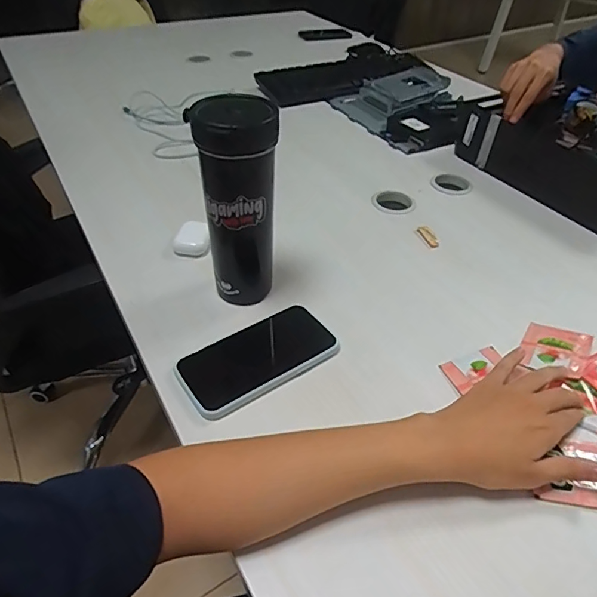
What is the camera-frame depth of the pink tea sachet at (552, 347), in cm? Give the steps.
Edges: (521, 341), (589, 356)
Real size across the line of sight ~ 7.6 cm
Size in pixels = sqrt((589 - 521)**2 + (356 - 341)**2) = 70 px
Focal length ~ 480 px
Depth = focal length * real size / size in pixels = 480 * 7.6 / 70 = 52.1 cm
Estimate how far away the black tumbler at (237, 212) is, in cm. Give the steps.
Edges: (223, 94), (262, 300)
Real size across the line of sight ~ 22.4 cm
Size in pixels = sqrt((262 - 223)**2 + (300 - 94)**2) = 210 px
Depth = focal length * real size / size in pixels = 480 * 22.4 / 210 = 51.2 cm
